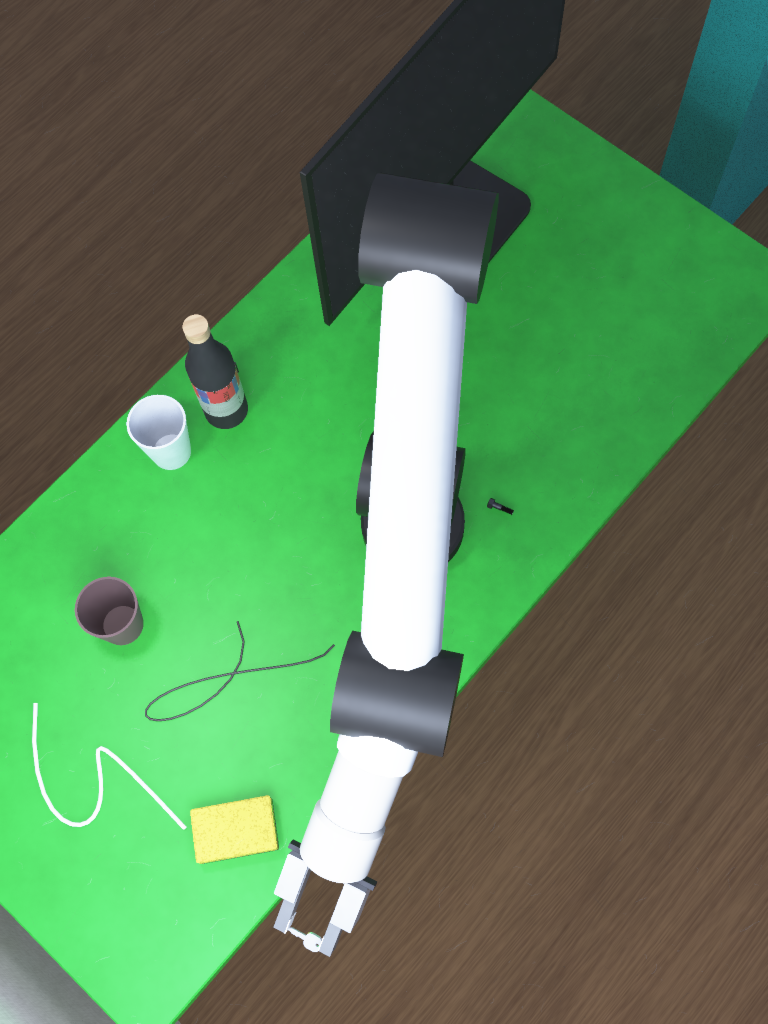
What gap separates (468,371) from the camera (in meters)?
1.65

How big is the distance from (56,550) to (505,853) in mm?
999

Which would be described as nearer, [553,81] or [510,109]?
[510,109]

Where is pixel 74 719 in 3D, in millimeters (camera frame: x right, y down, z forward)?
(-384, 257, 1500)

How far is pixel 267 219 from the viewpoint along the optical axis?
2578 mm

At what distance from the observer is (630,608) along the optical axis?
2259mm

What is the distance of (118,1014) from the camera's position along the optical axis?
1382 millimetres

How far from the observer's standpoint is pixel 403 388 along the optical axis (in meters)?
1.09

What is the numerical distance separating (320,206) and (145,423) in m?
0.41

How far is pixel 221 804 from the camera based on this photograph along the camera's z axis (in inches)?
56.47

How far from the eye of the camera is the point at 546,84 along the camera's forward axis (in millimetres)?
2673

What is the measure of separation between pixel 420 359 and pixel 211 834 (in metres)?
0.66

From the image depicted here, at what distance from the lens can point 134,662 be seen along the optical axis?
4.995 ft

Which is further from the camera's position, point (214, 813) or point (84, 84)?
point (84, 84)

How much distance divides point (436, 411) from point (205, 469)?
0.59 m

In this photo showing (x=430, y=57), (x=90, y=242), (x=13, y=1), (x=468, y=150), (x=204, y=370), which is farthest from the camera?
(x=13, y=1)

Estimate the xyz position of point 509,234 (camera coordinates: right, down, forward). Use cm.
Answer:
(17.7, -39.1, 170.7)
